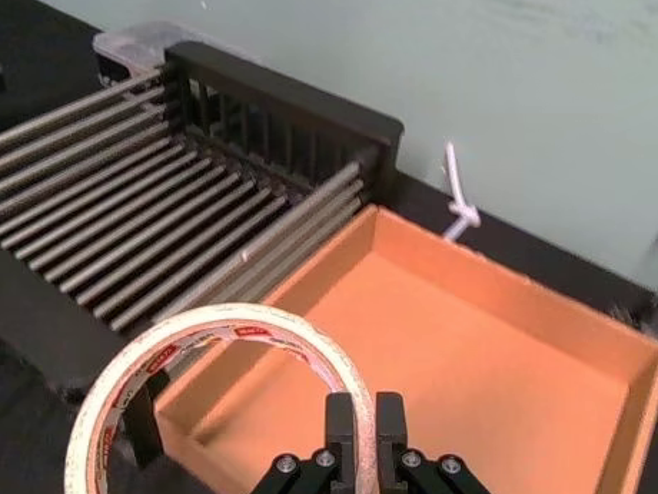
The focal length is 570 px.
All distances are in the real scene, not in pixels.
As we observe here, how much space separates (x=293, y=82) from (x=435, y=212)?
15.0 cm

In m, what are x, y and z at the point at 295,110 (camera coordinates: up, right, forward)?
(0.096, -0.024, 0.395)

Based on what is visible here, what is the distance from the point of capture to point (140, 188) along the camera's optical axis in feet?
1.437

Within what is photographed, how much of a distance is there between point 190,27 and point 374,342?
0.415 meters

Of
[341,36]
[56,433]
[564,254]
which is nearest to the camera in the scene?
[56,433]

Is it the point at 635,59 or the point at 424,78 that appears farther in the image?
the point at 424,78

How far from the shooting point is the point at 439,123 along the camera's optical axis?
0.449 meters

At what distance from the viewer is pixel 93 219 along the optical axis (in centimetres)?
41.4

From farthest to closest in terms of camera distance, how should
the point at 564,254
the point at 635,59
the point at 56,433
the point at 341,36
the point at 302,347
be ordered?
the point at 341,36 → the point at 564,254 → the point at 635,59 → the point at 56,433 → the point at 302,347

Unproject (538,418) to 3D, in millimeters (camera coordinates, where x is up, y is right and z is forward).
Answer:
(-96, 118, 314)

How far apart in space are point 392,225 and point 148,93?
0.223 metres

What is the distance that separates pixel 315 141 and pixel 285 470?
28.8 centimetres

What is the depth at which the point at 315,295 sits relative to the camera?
1.182 feet

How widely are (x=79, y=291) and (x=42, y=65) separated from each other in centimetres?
37.6

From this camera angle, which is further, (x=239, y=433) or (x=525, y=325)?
(x=525, y=325)

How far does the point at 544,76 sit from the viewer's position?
37.6 centimetres

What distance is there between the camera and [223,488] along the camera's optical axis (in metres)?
0.264

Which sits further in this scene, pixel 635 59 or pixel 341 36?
pixel 341 36

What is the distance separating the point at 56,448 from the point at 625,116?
1.264 ft

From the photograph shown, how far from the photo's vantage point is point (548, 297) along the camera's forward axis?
33.7 centimetres

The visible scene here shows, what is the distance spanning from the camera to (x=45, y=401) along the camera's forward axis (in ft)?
1.014

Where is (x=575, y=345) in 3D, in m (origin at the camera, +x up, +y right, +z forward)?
(-0.061, 0.152, 0.342)

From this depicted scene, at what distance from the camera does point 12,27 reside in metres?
0.691
